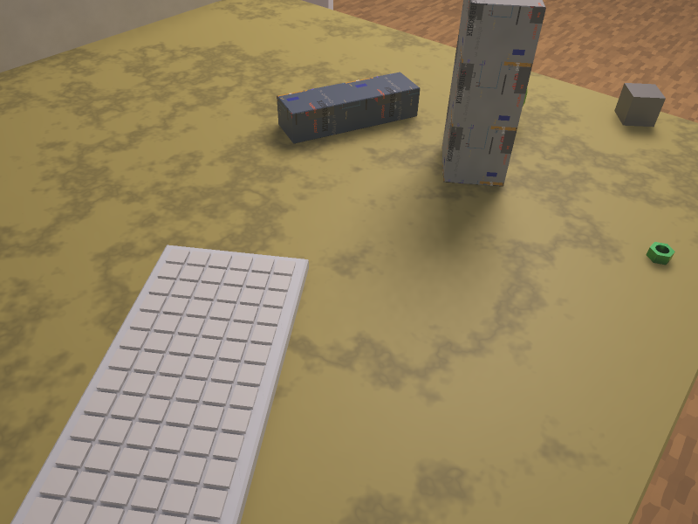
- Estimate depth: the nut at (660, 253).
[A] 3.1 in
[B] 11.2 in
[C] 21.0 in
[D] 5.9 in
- [C] 21.0 in
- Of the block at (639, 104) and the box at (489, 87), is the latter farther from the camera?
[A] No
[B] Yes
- [A] No
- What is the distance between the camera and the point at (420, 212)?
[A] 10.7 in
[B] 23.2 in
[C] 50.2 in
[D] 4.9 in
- [B] 23.2 in
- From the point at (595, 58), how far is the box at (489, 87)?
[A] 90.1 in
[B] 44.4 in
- [A] 90.1 in
